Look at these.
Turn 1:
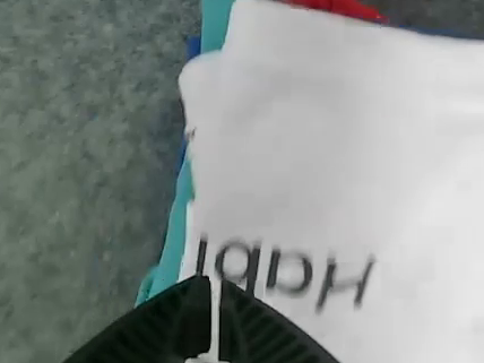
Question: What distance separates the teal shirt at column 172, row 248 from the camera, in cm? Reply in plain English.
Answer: The depth is 17.7 cm.

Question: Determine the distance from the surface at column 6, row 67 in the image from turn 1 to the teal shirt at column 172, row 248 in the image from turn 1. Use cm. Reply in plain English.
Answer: Straight line: 11.4 cm.

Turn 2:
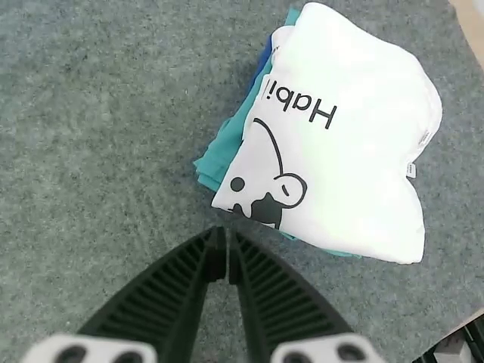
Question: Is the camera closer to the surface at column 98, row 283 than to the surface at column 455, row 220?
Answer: Yep

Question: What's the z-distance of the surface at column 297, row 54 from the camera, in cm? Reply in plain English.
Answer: Roughly 26.0 cm from the viewpoint.

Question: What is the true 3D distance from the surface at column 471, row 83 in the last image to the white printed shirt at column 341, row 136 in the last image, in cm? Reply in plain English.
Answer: Around 24.1 cm.

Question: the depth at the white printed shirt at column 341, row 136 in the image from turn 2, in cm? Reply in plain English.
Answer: Its depth is about 25.4 cm.

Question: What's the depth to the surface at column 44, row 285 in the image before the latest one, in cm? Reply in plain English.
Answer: I'd estimate 22.1 cm.

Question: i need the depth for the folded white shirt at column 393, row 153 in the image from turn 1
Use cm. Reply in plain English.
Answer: About 14.8 cm from the camera.

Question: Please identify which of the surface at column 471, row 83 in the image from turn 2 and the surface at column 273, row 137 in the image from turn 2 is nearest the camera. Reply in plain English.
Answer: The surface at column 273, row 137 in the image from turn 2, I think.

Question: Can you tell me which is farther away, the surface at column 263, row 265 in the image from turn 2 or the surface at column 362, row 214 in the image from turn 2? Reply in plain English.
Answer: The surface at column 362, row 214 in the image from turn 2 sits farther back.

